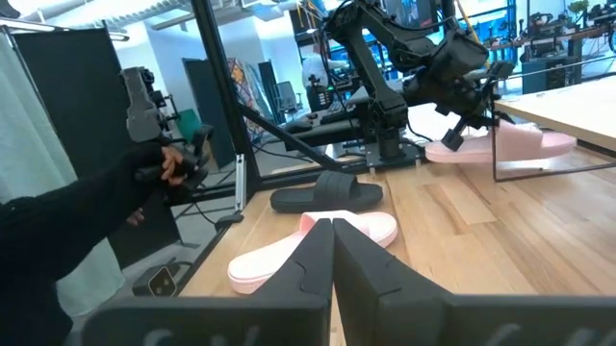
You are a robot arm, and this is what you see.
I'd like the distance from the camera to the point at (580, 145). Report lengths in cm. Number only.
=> 62.6
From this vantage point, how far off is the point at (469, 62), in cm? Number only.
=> 50.2
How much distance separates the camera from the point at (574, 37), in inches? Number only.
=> 133.8
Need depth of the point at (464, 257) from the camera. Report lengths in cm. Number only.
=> 38.7
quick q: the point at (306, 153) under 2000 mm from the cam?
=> Yes.
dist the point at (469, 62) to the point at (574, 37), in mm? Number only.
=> 4183
